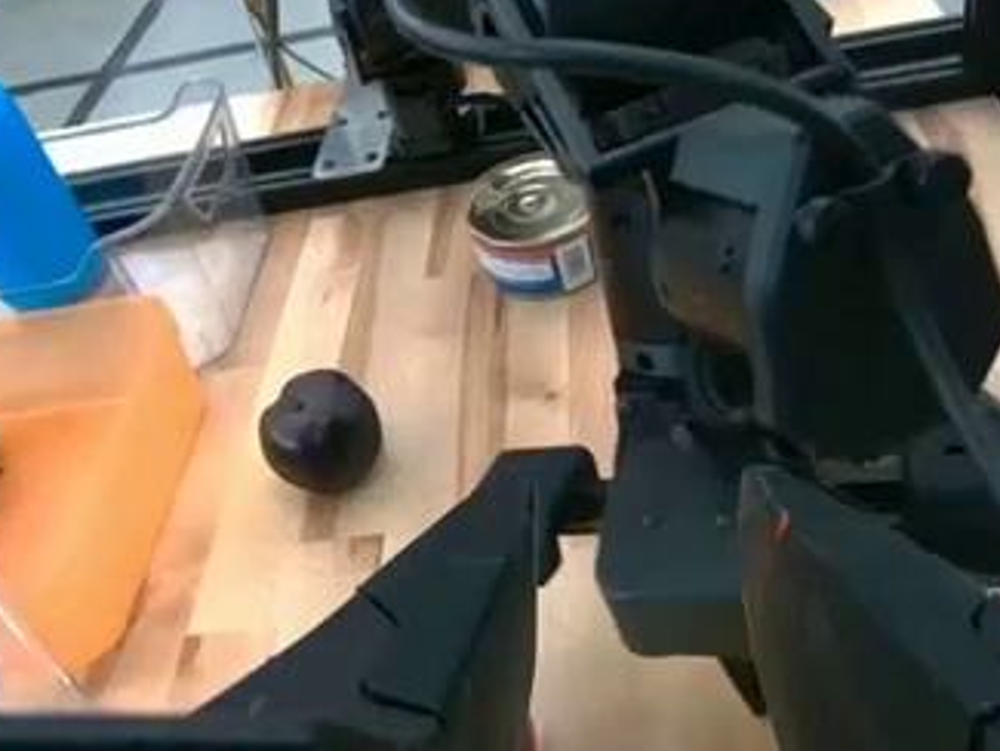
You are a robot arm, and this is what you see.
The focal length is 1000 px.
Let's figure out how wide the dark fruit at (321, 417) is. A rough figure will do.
approximately 56 mm
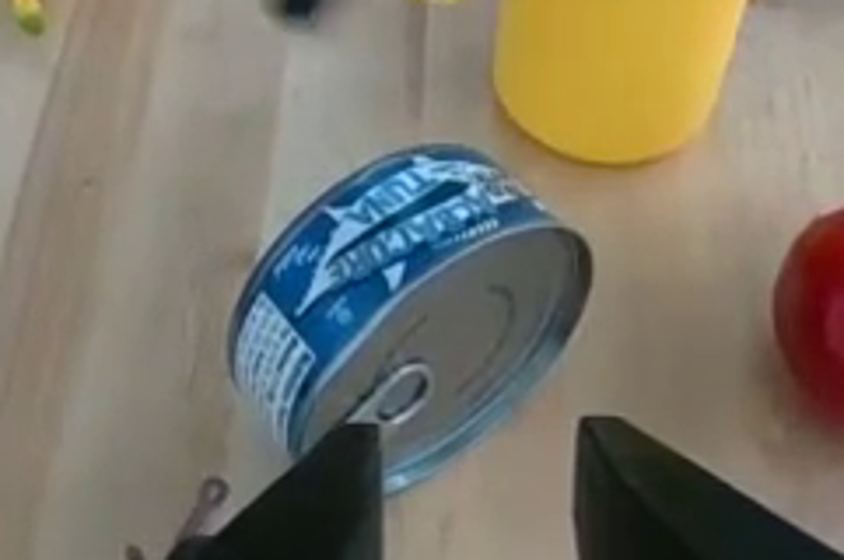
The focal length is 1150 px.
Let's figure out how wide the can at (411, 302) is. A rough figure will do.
approximately 76 mm
